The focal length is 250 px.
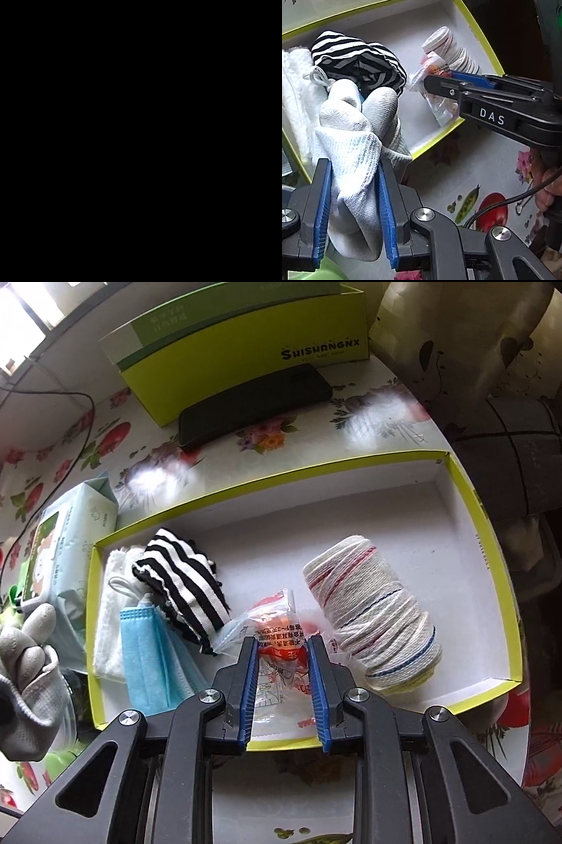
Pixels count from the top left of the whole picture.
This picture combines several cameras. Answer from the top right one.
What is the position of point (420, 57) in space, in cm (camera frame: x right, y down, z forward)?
(0.1, -9.8, 29.7)

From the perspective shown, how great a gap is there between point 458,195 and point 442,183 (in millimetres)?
30

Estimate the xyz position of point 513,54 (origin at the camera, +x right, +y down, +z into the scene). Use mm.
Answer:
(397, -328, 964)

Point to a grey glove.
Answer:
(357,147)

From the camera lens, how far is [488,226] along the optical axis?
0.332 m

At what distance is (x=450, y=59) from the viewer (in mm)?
265

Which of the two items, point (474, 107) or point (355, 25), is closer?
point (474, 107)

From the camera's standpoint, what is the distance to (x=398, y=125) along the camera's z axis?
5.87 inches

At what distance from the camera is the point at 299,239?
72 millimetres

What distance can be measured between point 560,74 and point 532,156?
81 millimetres

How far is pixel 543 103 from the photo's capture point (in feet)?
0.553

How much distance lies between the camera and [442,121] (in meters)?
0.273

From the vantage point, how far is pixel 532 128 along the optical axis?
0.497ft

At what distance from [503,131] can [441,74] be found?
0.110 meters

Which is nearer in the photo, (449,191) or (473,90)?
(473,90)

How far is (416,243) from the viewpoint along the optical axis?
0.080 m

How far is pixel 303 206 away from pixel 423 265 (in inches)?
1.88

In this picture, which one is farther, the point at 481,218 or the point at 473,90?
the point at 481,218
